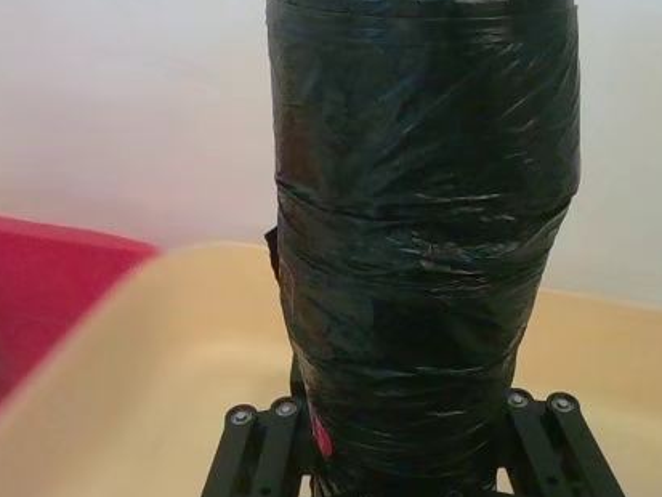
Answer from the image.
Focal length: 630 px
What's the spatial distance between the spot at pixel x=633, y=380 and the spot at pixel x=193, y=313? Answer in centimeters. Digits only.

27.2

How far does the spot at pixel x=593, y=411 lie from the point of view of this shot? Answer in centimeters. Digits only.

37.8

Say the depth of the spot at pixel x=193, y=313. Answer in centimeters. Digits only.

40.1

Find the depth of the spot at pixel x=633, y=380. Answer in centimeters. Digits only.

36.9

Is the distance from the camera to the spot at pixel x=193, y=355 greater than the distance to the spot at pixel x=56, y=167?

No.

how far away is the spot at pixel x=193, y=355 from the spot at pixel x=157, y=379
Answer in centimeters. Digits only.

2.9

For this image, determine the depth of the spot at pixel x=122, y=350. Answer in centimeters. Digits only.

35.2

